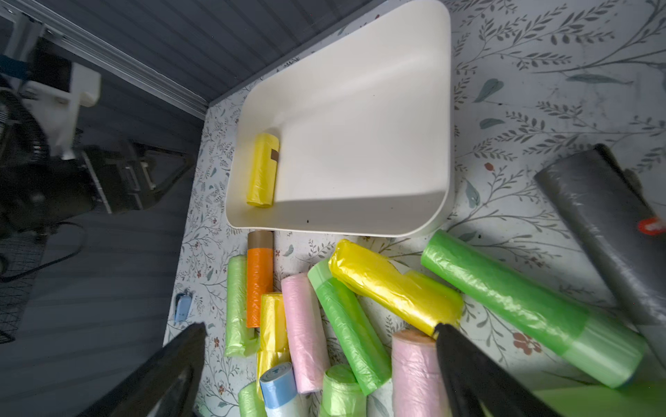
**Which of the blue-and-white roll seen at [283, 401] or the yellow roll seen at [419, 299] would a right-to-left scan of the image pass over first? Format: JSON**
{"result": "the yellow roll"}

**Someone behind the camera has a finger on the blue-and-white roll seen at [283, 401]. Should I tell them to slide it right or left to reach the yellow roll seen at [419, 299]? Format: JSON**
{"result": "right"}

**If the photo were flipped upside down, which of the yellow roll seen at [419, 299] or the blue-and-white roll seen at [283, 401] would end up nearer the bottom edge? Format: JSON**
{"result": "the yellow roll"}

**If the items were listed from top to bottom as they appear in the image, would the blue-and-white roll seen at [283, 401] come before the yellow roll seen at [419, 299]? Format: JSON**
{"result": "no"}

